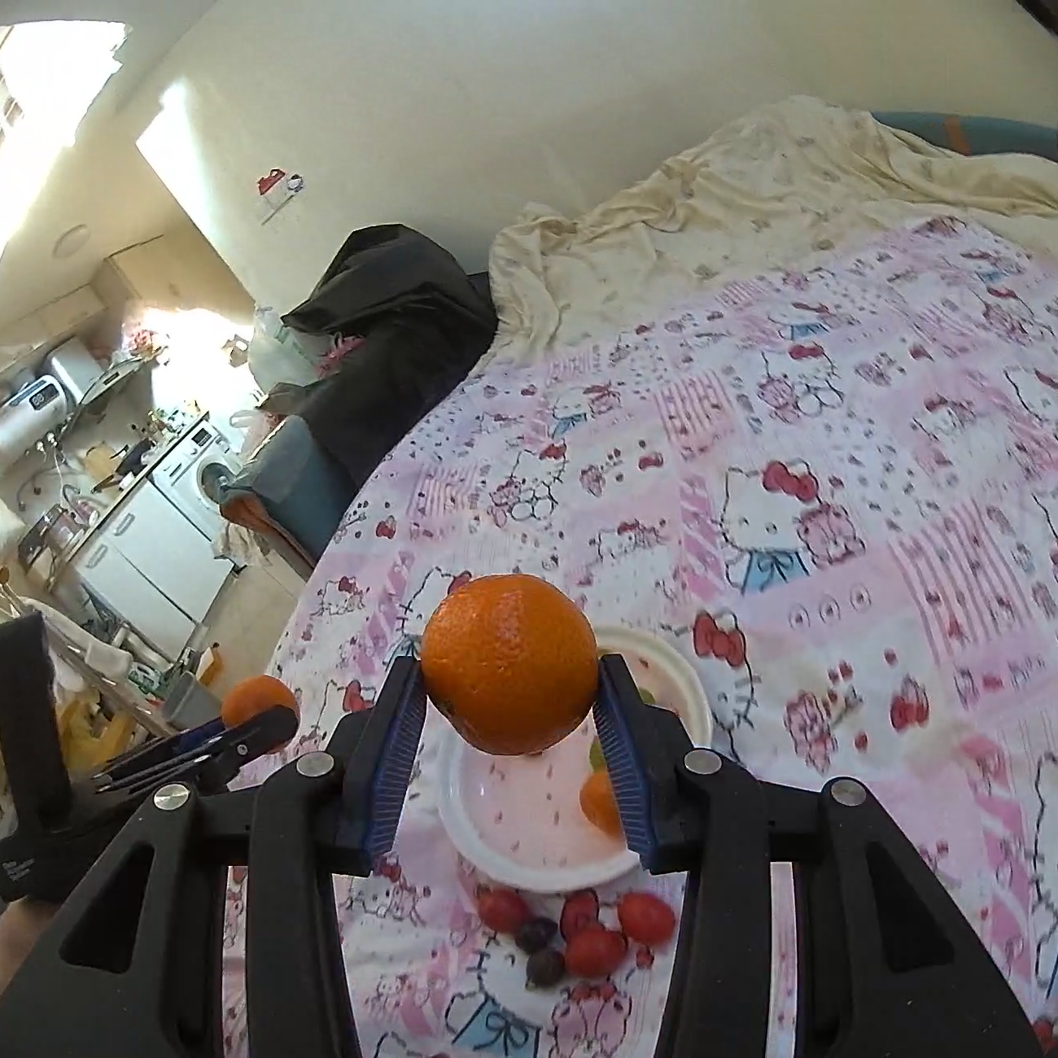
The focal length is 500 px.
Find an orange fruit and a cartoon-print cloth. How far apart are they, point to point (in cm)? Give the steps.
Orange fruit: at (509, 652), depth ≈ 11.2 cm
Cartoon-print cloth: at (888, 483), depth ≈ 30.1 cm
Difference in the image plane ≈ 29.8 cm
Depth difference = 30.1 - 11.2 = 18.9 cm
Distance = sqrt(difference in the image plane^2 + depth difference^2) = sqrt(29.8^2 + 18.9^2) = 35.3 cm
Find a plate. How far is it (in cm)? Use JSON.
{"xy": [513, 813], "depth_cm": 31.4}
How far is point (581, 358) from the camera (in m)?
0.83
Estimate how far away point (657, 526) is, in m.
0.42
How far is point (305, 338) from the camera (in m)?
1.13
